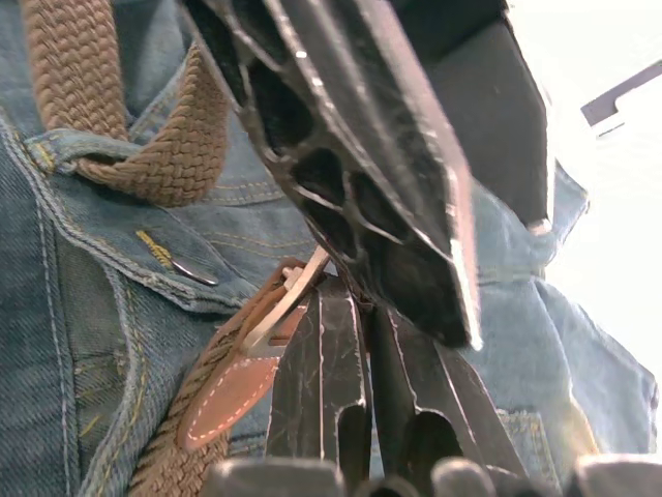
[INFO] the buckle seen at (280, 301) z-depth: 96 millimeters
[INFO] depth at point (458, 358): 69 millimeters
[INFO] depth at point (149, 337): 130 millimeters
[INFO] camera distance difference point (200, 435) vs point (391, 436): 41 millimeters
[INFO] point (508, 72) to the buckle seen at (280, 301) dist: 78 millimeters
